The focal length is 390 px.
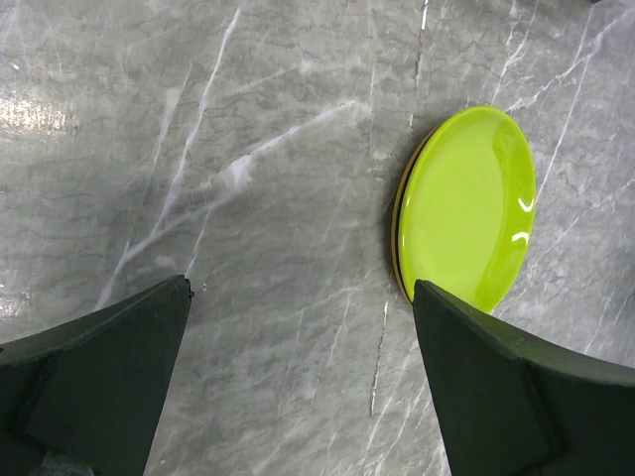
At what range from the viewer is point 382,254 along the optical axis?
0.830 feet

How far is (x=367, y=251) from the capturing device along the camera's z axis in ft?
0.806

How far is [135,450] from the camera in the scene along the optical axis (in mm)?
106

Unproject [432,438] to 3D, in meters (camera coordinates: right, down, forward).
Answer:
(0.095, 0.162, 0.314)

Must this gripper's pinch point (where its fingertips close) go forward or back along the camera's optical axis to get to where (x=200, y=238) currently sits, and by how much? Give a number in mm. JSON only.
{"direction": "forward", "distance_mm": 38}

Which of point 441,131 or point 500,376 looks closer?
point 500,376

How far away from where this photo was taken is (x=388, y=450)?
287 mm

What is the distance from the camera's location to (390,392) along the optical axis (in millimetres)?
278

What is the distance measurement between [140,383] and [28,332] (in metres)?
0.081

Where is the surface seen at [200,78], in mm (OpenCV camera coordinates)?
(-52, -74, 176)

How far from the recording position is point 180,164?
0.579 feet

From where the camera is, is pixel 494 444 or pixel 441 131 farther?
pixel 441 131

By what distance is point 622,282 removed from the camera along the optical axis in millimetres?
486

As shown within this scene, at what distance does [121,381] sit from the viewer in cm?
9.8

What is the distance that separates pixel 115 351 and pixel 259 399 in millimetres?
140

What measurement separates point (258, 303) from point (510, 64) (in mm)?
263

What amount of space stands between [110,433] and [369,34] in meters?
0.225

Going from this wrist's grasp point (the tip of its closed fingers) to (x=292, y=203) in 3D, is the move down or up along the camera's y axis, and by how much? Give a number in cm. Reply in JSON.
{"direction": "up", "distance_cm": 3.8}

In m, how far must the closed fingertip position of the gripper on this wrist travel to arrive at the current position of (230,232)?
0.062

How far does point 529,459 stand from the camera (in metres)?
0.071

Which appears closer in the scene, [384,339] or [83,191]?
[83,191]

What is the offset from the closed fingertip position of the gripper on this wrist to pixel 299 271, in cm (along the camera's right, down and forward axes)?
(-0.4, 0.0, 7.1)

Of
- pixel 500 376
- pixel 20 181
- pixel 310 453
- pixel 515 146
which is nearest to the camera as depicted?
pixel 500 376

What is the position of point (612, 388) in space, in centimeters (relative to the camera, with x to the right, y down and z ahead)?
(3.8, 1.9, 4.9)

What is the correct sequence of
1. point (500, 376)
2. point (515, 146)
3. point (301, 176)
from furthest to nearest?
1. point (515, 146)
2. point (301, 176)
3. point (500, 376)

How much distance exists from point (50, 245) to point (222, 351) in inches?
3.69

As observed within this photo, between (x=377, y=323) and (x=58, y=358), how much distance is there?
21.0cm
